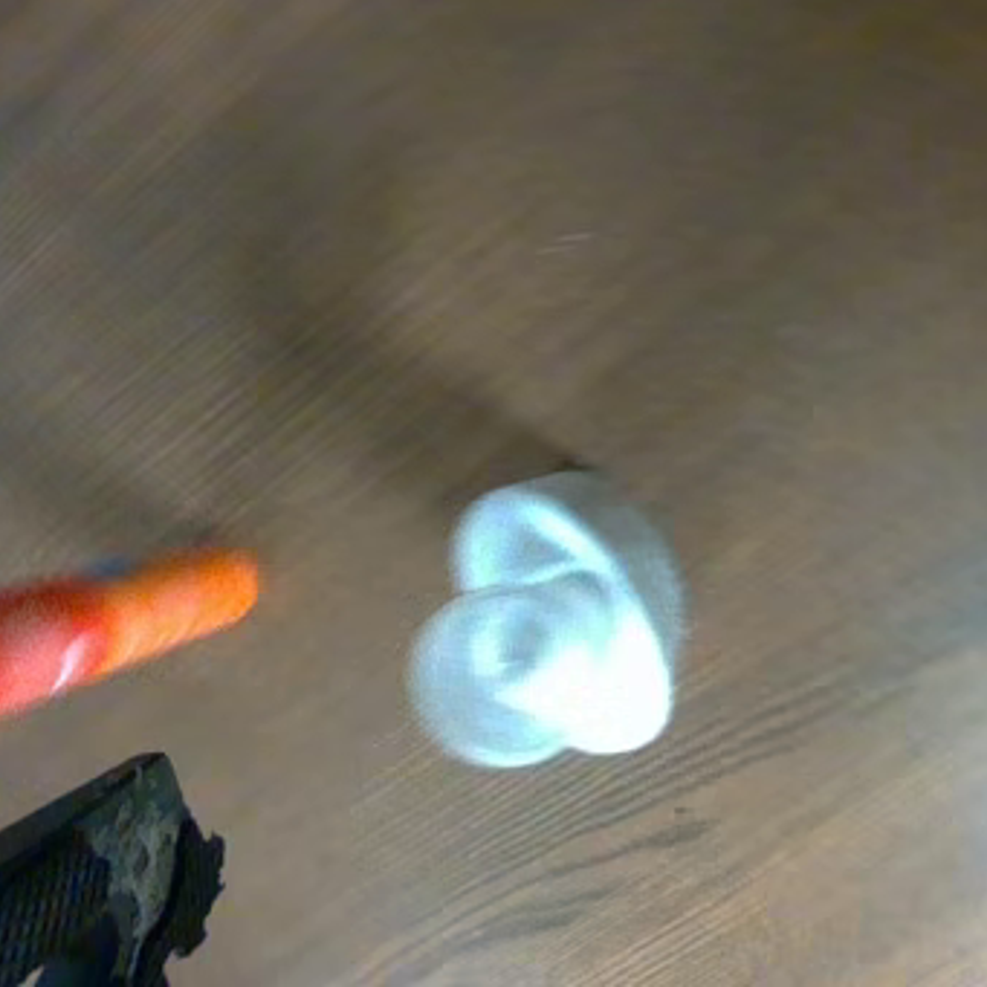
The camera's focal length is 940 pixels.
Query: How far is the white bottle in front of your fingers, counting only the direction they point?
Options: 91 mm | 58 mm | 37 mm
Result: 58 mm
Query: Is the white bottle to your left, gripper-wise?
Options: No | Yes
Result: Yes
